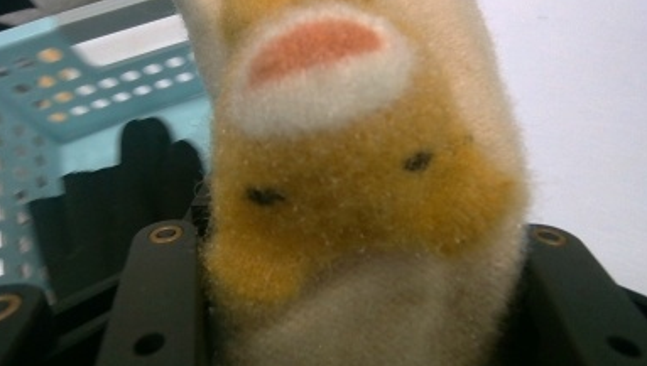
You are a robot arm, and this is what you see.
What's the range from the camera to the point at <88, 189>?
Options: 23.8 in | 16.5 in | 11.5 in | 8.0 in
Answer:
8.0 in
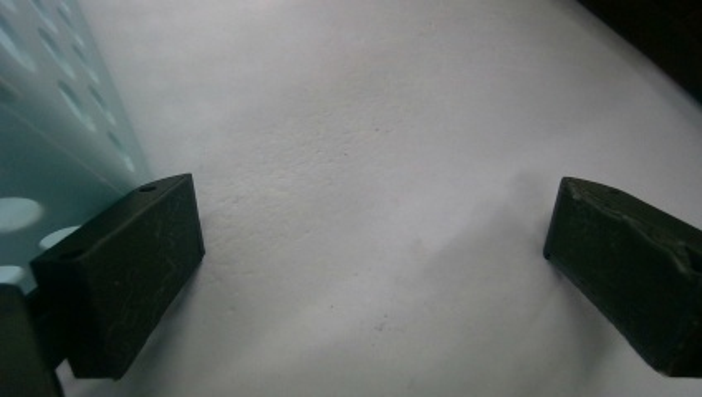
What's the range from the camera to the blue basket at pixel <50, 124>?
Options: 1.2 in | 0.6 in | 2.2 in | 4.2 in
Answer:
2.2 in
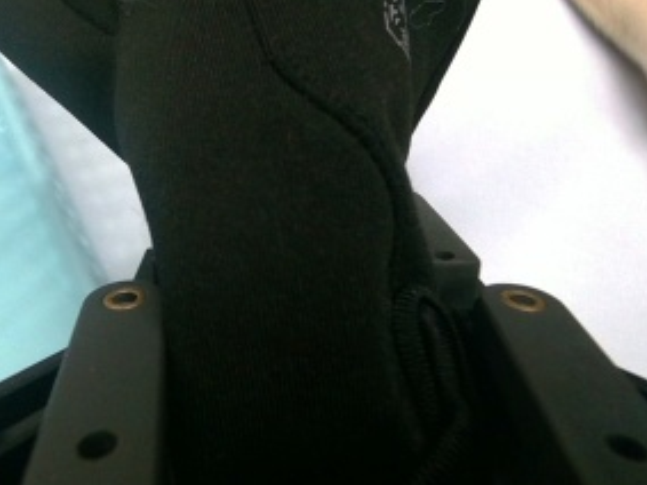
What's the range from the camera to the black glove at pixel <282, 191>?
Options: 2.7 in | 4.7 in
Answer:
2.7 in
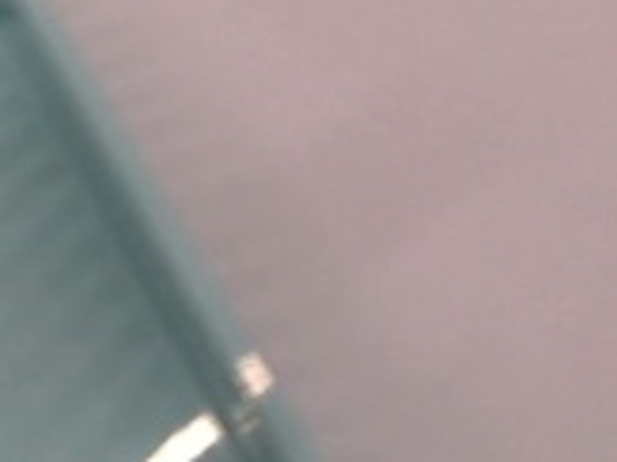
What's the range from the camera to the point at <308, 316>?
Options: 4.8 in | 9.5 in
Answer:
9.5 in
